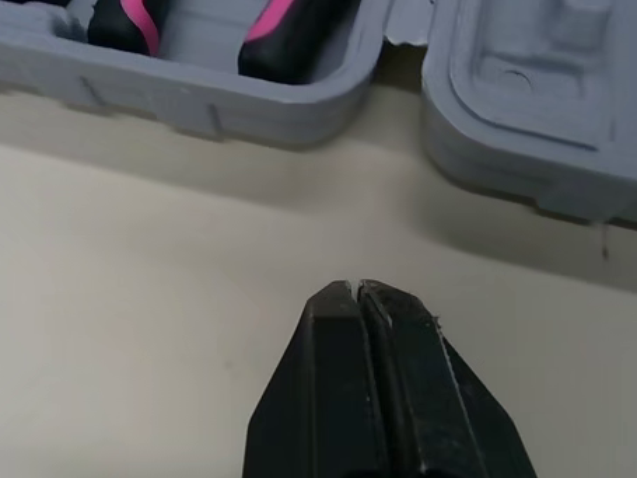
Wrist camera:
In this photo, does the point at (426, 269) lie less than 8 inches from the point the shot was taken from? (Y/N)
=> Y
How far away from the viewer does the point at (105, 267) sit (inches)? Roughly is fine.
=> approximately 4 inches
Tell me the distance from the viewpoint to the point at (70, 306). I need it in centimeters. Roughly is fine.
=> approximately 10 centimeters
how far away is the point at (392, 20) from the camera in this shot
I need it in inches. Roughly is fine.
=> approximately 4 inches
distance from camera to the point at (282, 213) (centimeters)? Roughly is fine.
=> approximately 11 centimeters
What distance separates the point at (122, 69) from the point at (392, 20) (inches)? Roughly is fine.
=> approximately 2 inches
